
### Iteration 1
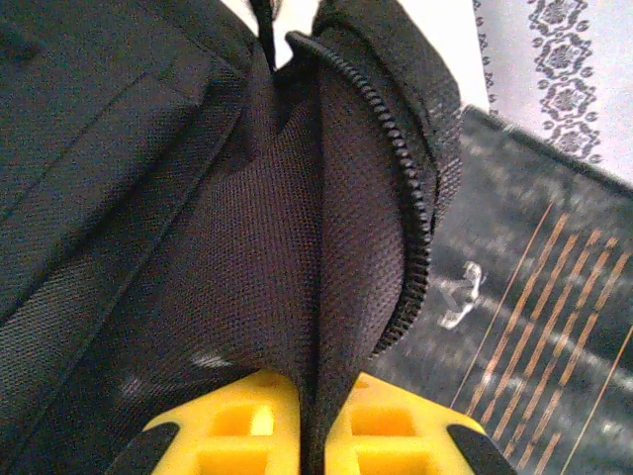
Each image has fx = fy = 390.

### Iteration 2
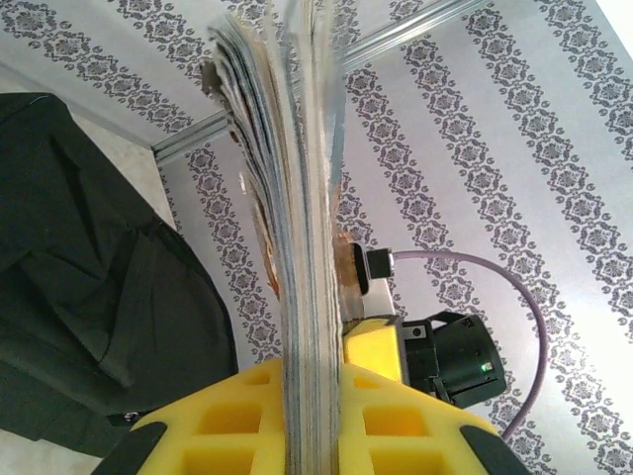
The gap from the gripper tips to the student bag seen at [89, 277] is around 34.9 cm.

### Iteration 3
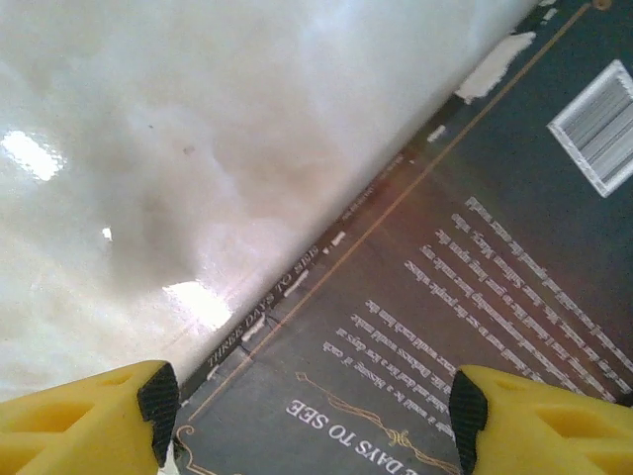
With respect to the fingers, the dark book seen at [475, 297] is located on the right.
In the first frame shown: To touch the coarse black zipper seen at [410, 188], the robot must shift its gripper 1.7 cm to the right, 5.1 cm up and 0.5 cm back.
